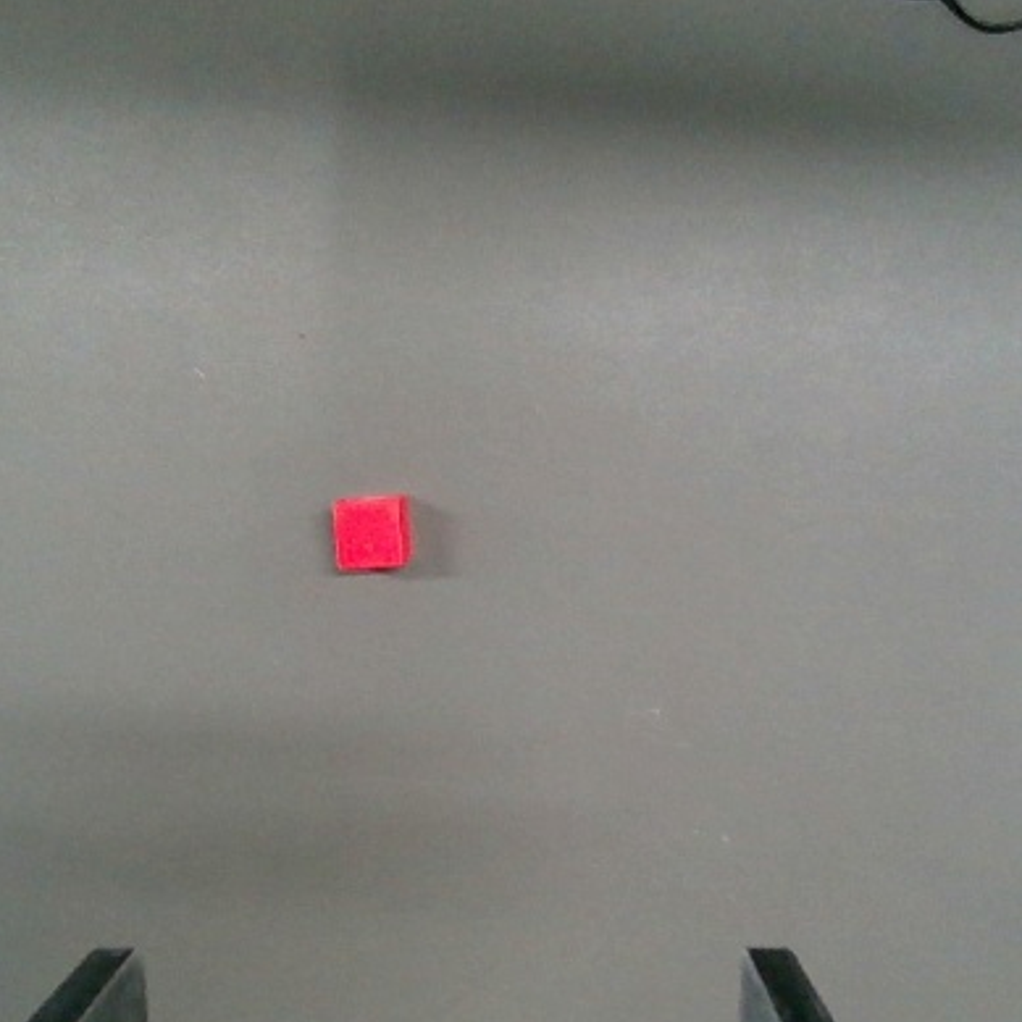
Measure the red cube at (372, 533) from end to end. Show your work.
Physical size ≈ 4.1 cm
Edge pixels: (334, 536), (410, 531)
Size in pixels = √((410 − 334)² + (536 − 531)²) = 76 px
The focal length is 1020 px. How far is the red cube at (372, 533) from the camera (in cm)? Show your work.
Depth = focal length × physical size / size in pixels = 1020 × 4.1 / 76 = 55.0 cm
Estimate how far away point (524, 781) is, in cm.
59.9
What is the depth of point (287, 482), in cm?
57.4
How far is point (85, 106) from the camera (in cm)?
54.3
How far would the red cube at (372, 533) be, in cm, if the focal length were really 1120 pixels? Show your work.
Depth = focal length × physical size / size in pixels = 1120 × 4.1 / 76 = 60.4 cm
